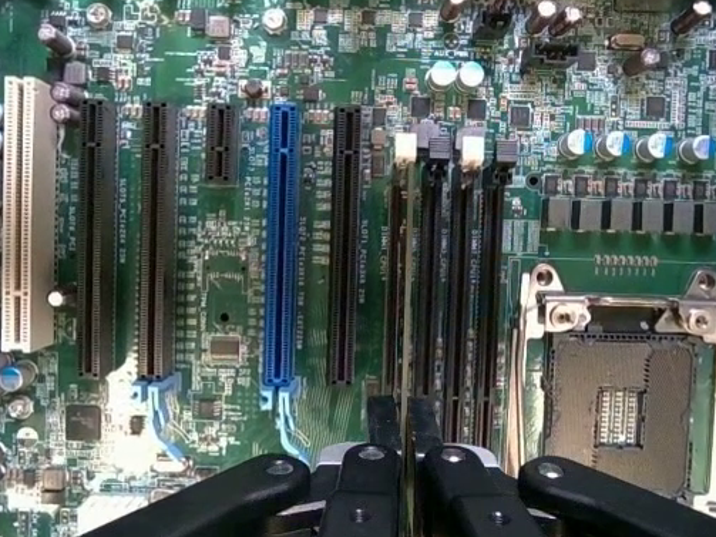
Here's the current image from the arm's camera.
closest between pixel (360, 512) and pixel (318, 9) - pixel (360, 512)
depth to the empty chip socket located at (627, 399) - 19.0 centimetres
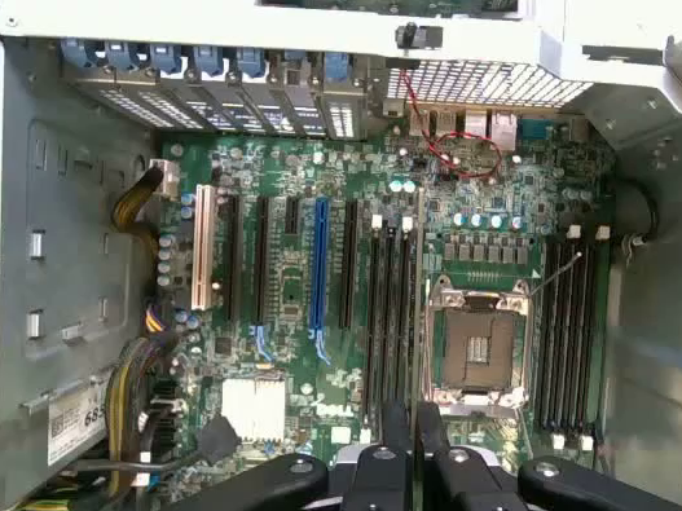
closest between the processor socket located at (476, 349) and pixel (77, 392) - pixel (77, 392)
depth to pixel (259, 305) - 35.7 centimetres
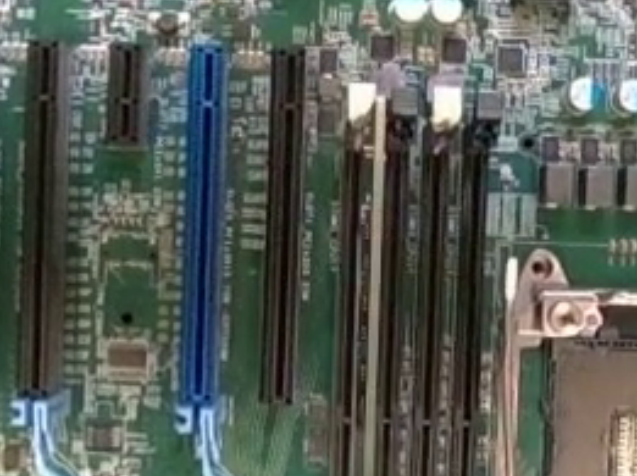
depth to pixel (577, 135) - 25.1 centimetres
